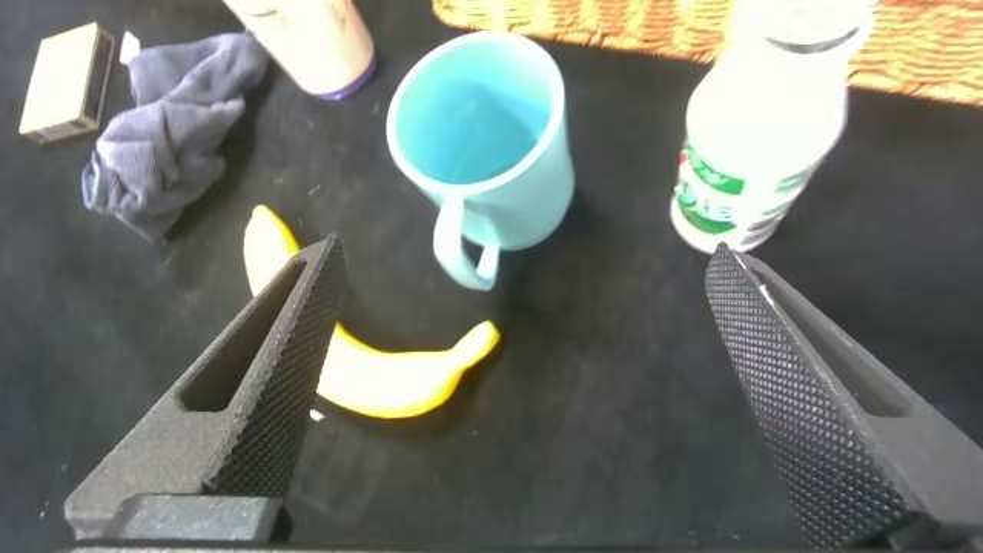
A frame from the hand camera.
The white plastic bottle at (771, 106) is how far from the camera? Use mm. 157 millimetres
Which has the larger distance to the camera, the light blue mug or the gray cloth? the gray cloth
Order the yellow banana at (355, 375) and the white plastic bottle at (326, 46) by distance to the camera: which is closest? the yellow banana
